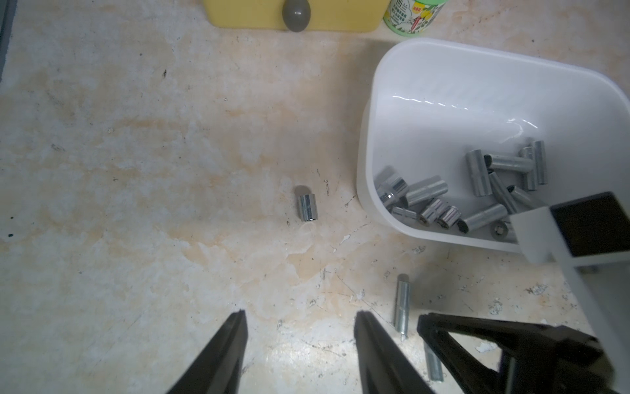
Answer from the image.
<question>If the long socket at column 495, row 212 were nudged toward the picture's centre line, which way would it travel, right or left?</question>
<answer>Left.</answer>
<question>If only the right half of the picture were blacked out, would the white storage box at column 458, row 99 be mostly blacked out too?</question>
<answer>Yes.</answer>
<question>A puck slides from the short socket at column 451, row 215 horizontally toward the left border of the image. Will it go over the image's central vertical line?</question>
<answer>Yes.</answer>
